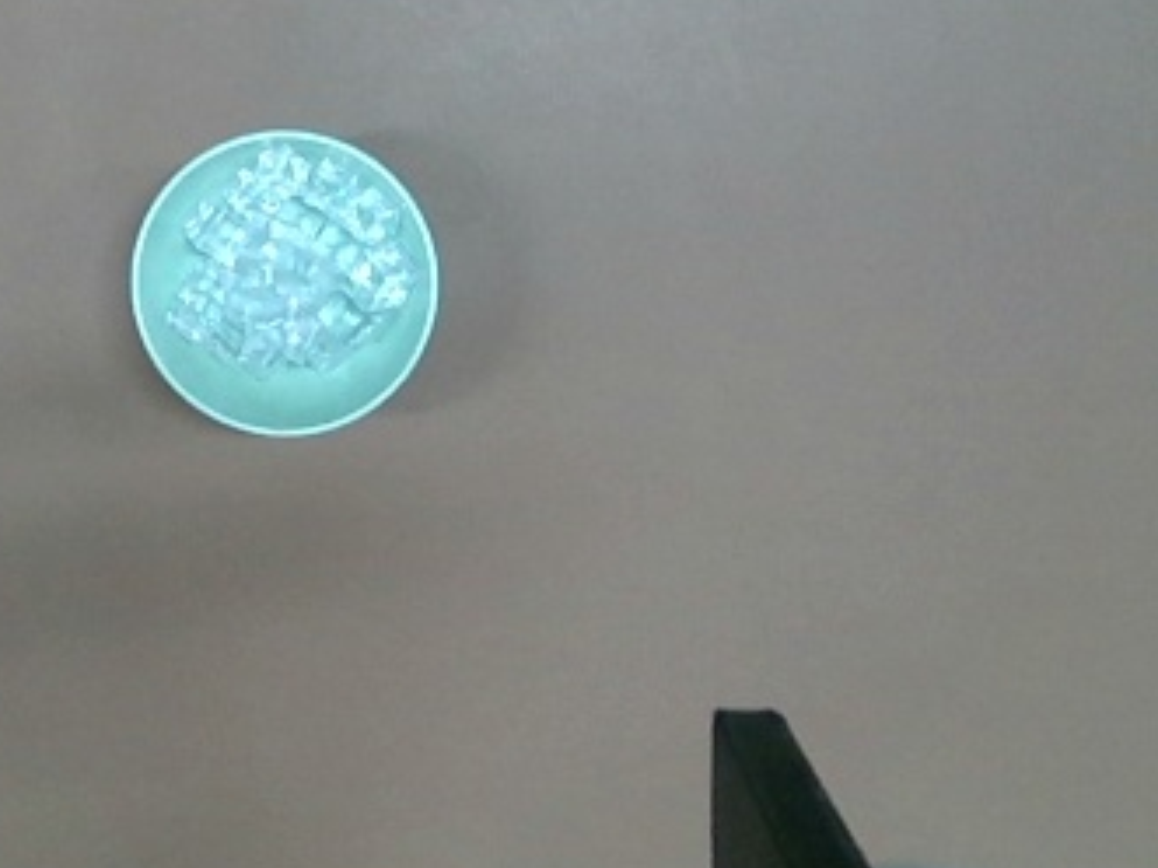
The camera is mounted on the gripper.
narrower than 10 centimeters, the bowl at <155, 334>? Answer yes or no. no
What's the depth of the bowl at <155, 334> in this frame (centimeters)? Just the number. 60.3
